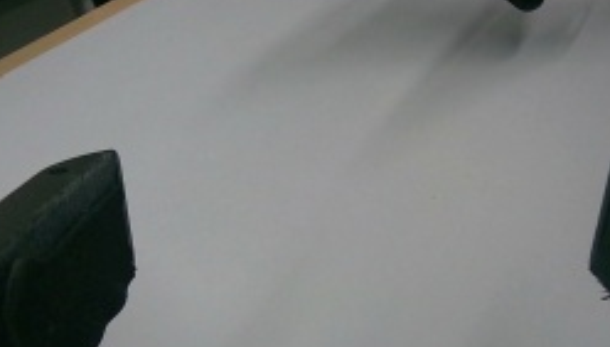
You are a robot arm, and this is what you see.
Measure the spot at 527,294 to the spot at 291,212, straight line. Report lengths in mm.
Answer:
About 113 mm.
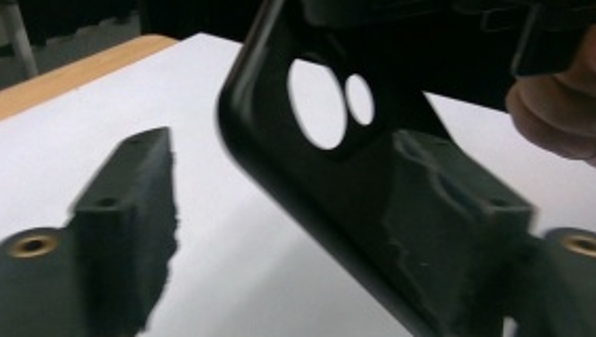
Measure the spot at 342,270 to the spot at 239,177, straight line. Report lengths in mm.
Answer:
About 115 mm.
